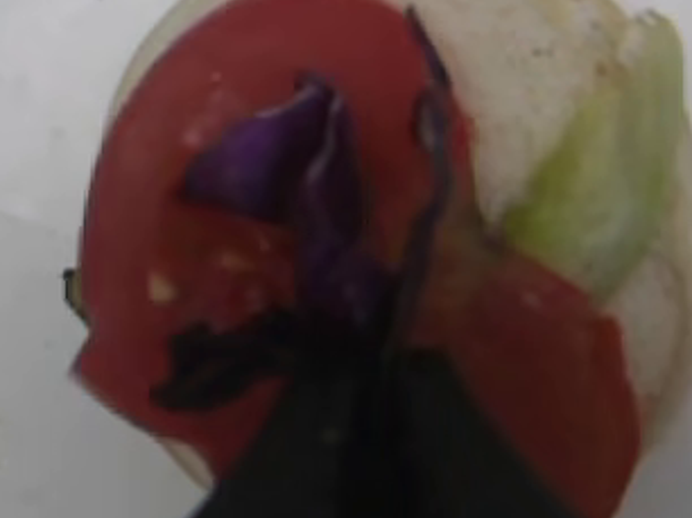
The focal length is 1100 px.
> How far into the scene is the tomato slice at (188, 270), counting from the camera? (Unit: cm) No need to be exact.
About 14 centimetres.
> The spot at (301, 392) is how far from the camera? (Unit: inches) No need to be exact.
About 4 inches.
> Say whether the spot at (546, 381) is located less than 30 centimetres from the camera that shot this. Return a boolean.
True
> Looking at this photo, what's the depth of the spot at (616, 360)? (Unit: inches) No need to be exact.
About 6 inches.
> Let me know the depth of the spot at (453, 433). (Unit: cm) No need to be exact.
About 10 centimetres.
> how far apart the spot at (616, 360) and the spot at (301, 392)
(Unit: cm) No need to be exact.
About 6 centimetres.
